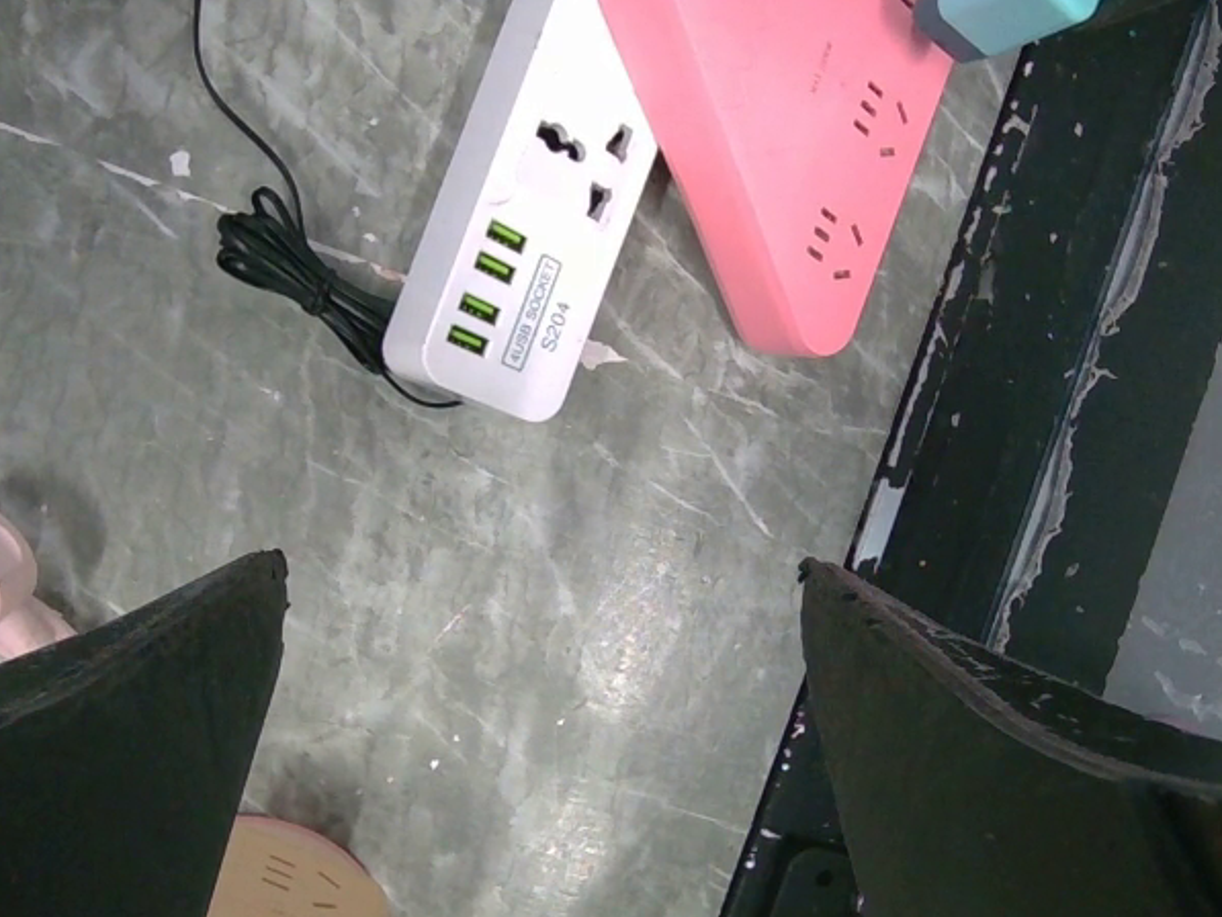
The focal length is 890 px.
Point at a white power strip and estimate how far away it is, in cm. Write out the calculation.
Position in the image: (551, 156)
Edges: (453, 159), (628, 223)
Span in the image = sqrt((628 - 453)**2 + (223 - 159)**2) = 186 px
Physical span ~ 5.5 cm
Depth = focal length * physical span / span in the image = 890 * 5.5 / 186 = 26.3 cm
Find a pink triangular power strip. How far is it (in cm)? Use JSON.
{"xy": [787, 74], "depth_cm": 25.3}
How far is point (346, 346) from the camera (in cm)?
28.0
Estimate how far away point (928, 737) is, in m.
0.096
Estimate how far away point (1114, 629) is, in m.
0.339
